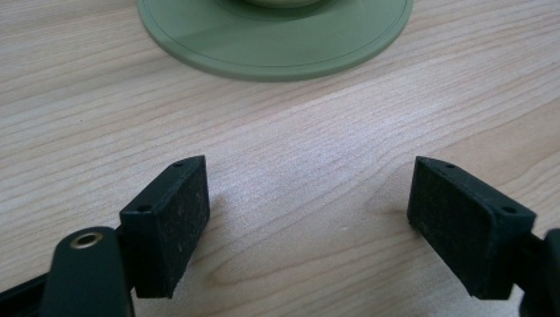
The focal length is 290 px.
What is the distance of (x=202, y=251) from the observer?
3.81 inches

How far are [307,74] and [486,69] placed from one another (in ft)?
0.29

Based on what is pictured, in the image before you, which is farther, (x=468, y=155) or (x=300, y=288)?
(x=468, y=155)

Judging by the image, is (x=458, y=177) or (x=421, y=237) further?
(x=421, y=237)

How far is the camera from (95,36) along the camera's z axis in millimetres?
151

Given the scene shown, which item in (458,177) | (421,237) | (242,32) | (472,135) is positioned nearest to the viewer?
(458,177)

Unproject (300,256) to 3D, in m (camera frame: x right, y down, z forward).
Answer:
(0.007, 0.033, 0.096)

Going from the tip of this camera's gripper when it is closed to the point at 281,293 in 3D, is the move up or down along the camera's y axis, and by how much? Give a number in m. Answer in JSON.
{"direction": "down", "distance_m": 0.035}

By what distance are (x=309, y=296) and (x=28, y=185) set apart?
4.42 inches

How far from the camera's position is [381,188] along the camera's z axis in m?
0.11

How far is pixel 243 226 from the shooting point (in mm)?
101

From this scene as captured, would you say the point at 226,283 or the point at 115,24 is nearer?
the point at 226,283

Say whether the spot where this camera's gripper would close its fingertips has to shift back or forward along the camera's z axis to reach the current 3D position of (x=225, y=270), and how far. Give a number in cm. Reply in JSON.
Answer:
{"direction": "back", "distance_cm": 2.0}

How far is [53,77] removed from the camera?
0.14 metres

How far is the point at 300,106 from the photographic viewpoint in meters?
0.13

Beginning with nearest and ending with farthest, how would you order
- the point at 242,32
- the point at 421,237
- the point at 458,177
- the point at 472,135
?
1. the point at 458,177
2. the point at 421,237
3. the point at 472,135
4. the point at 242,32

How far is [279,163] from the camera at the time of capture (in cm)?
11.3

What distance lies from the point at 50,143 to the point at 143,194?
8.2cm

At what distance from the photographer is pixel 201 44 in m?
0.14

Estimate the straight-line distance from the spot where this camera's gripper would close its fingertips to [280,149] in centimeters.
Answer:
1.5

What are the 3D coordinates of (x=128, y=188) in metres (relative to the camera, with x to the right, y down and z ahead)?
(-0.057, 0.011, 0.108)

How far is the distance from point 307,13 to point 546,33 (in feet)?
0.42

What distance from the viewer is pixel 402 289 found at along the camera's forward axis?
91 mm

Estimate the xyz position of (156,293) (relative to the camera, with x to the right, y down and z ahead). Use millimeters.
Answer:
(-28, 31, 65)

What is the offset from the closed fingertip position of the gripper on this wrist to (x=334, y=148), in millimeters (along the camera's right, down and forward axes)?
(13, -12, 3)

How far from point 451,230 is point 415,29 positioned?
0.404 ft
